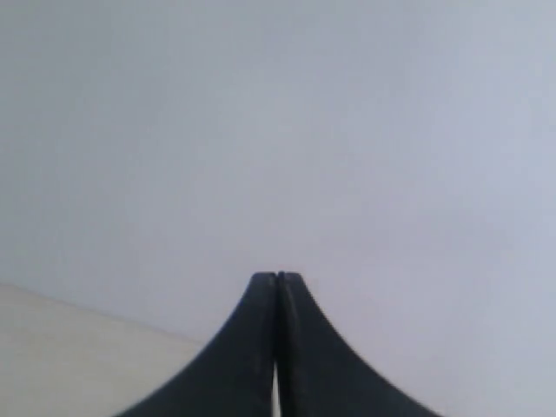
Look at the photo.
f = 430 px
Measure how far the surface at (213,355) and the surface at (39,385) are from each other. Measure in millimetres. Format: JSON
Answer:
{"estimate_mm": 524}
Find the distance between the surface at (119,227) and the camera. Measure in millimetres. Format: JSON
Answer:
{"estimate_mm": 675}
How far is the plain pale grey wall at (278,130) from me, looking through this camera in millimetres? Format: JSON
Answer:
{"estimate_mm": 669}
